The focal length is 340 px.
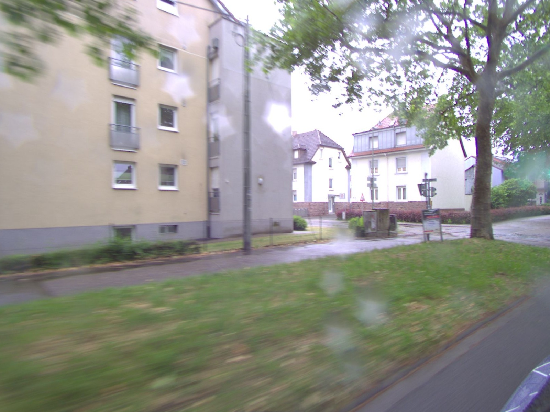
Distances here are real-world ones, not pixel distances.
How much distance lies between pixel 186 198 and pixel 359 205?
28.2m

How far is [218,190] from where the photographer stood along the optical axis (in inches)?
674

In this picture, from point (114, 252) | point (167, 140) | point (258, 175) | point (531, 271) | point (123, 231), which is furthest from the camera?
point (258, 175)

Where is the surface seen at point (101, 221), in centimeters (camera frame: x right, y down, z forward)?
(-723, 64, 1414)

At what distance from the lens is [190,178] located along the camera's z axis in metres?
16.9

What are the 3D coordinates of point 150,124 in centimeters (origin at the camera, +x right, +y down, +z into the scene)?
(-572, -360, 1550)

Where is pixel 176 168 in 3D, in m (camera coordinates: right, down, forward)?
(-4.80, -1.75, 16.46)

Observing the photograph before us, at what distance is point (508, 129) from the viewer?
2834 cm

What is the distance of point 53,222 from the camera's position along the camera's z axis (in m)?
13.0

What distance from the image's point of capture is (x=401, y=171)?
122ft

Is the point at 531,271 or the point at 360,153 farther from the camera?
the point at 360,153

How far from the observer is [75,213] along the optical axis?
13.5 m

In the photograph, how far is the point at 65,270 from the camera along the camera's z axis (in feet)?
28.2

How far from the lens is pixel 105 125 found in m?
14.2

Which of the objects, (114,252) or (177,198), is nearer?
(114,252)

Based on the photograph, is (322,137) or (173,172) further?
(322,137)

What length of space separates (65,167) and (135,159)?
2.79 metres

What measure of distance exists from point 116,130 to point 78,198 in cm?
336

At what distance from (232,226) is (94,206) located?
20.4 ft

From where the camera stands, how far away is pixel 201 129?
56.7 ft

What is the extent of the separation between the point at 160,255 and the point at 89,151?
6271mm

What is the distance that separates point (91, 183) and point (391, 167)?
31.7 m

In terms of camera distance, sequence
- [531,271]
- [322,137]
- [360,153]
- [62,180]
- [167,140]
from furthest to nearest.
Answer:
[322,137] → [360,153] → [167,140] → [62,180] → [531,271]
